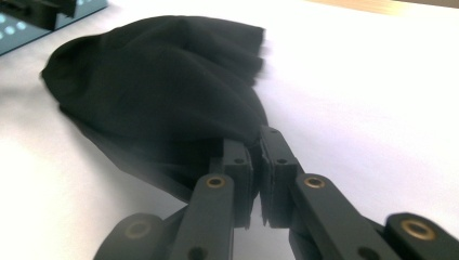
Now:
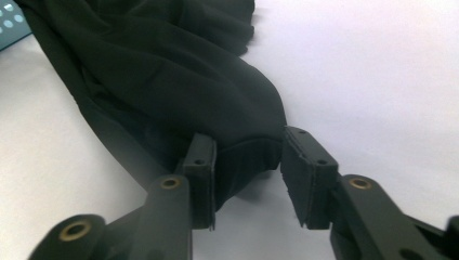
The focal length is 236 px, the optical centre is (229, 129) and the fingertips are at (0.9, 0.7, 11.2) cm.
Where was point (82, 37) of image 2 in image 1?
[97, 65]
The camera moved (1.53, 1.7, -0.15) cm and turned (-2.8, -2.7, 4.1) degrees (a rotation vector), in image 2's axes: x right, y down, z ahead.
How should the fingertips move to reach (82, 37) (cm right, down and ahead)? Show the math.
Match in image 1: (97, 65)
Lens distortion: small
Corrected for the turn = (97, 65) rotated by (2.8, 2.7, -4.1) degrees = (105, 63)
Shift in y = 63 - 37 = 26 px
Pixels from centre = 63 - 129 = -66 px
Depth = (focal length · move down - pixels from centre · move ahead) / shift = (236 · 1.7 - (-66) · (-0.15)) / 26 = (401.2 - 9.9) / 26 = 391.3 / 26 = 15.1 cm
Right of the camera = (x - centre x) · depth / focal length = (82 - 229) · 15.1 / 236 = -9.4 cm
Down from the camera = (y - centre y) · depth / focal length = (37 - 129) · 15.1 / 236 = -5.9 cm
From the fingertips = (right, down, depth) - fingertips = (-9.4, -5.9, 15.1) - (0.9, 0.7, 11.2) = (-10.3, -6.6, 3.9) cm
Would closing now pinch that exact spot? no
